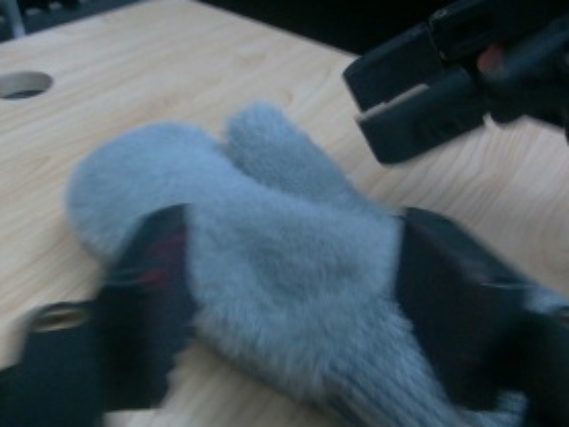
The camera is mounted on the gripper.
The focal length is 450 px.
Operator: Is pixel <255, 200> nearer the camera than pixel <399, 403>, or is it the reverse?
Robot: pixel <399, 403>
Operator: what depth is pixel <346, 167> at
Measure in centimetres. A rough figure will do.
Robot: 31
Operator: I'm checking: the mitten at <280, 257> further than 40 cm from the camera?
Robot: Nope
Operator: I need to know: is pixel <477, 306> over 3 cm from the camera?
Robot: Yep
Operator: Give the depth of pixel <218, 58> relative to the camera. Measure in centimetres. A rough figure will do.
Robot: 42
Operator: How far is it from pixel <346, 417> over to the mitten at <280, 257> in centimetres? A rough figure will do.
Robot: 6
